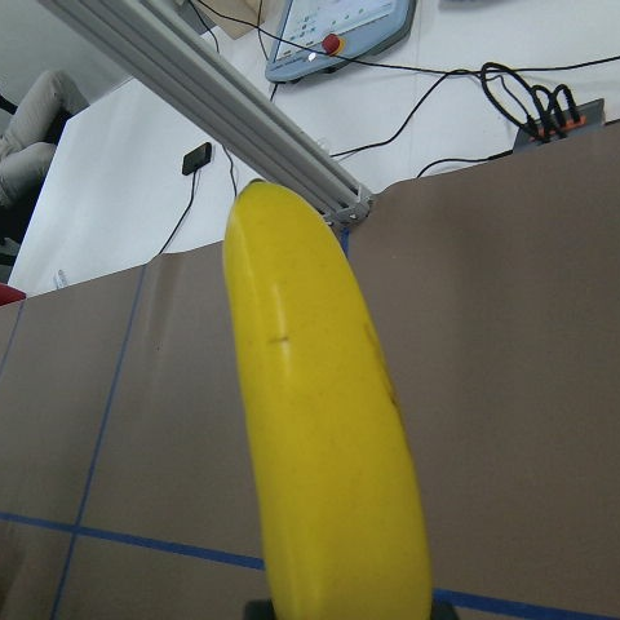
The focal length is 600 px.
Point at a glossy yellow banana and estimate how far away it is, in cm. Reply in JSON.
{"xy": [344, 535], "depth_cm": 12.9}
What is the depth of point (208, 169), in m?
1.148
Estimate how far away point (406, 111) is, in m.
0.851
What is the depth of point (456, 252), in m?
0.576
